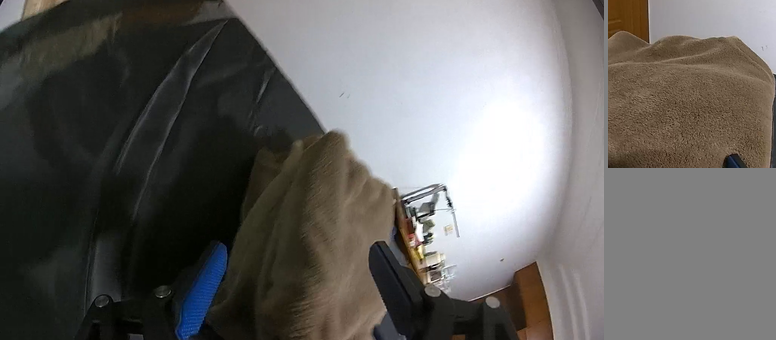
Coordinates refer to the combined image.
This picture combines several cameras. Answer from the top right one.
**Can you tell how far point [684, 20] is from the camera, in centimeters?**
164.4 centimeters.

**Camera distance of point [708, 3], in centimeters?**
148.0 centimeters.

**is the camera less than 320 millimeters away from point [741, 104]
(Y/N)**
Y.

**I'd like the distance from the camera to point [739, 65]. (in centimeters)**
20.5 centimeters.

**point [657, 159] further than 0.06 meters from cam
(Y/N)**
Y.

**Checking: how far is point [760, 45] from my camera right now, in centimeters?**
147.0 centimeters.

